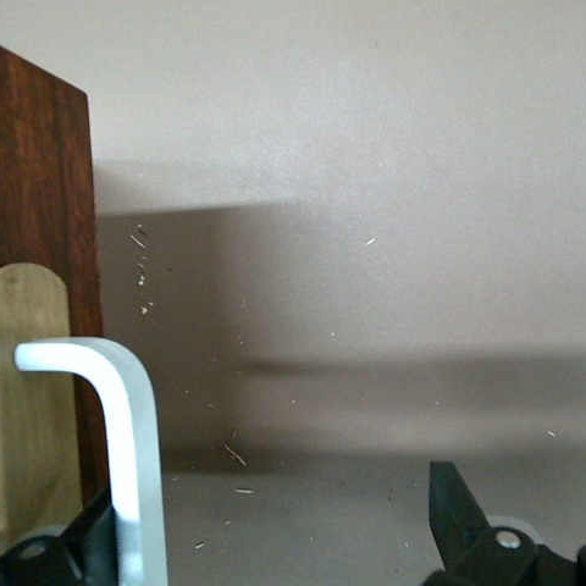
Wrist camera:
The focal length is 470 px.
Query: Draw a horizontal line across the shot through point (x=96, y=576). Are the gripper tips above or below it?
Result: The gripper tips appear above point (x=96, y=576) in the shot.
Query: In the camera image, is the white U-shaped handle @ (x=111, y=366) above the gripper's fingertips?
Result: Yes.
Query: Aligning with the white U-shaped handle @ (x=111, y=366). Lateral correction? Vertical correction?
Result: 4.2 cm left and 4.9 cm up should do it.
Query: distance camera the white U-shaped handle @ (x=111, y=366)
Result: Close to 11.8 cm.
